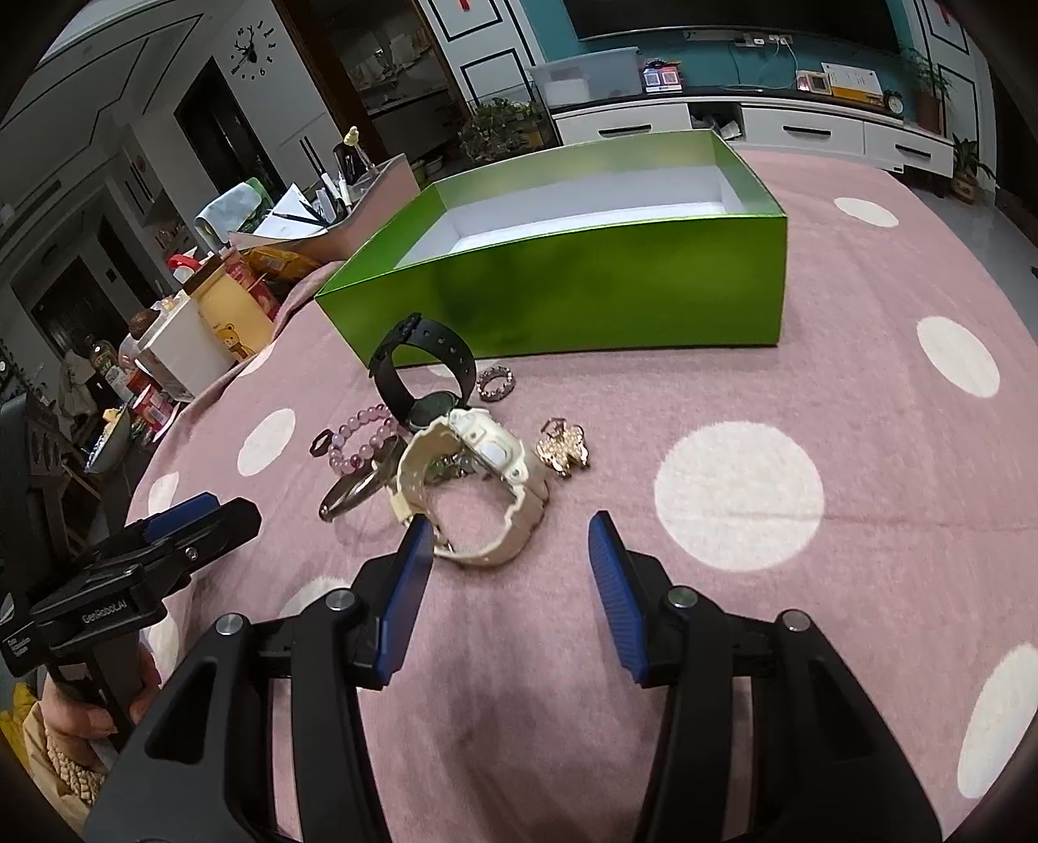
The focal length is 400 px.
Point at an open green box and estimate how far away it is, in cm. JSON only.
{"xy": [584, 286], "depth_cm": 18.3}
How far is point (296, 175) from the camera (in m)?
2.29
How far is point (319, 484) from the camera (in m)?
0.23
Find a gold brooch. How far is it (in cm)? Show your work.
Pixel: (563, 448)
Endpoints: (543, 426), (586, 468)
Size in pixels = √((586 − 543)² + (468 − 426)²) = 60 px
True size ≈ 2.6 cm
Distance = focal length × true size ÷ size in pixels = 400 × 2.6 ÷ 60 = 17.3 cm
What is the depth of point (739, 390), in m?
0.17
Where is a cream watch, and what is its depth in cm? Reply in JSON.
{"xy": [481, 493], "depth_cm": 18.2}
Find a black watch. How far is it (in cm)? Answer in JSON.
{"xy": [422, 370], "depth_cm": 26.3}
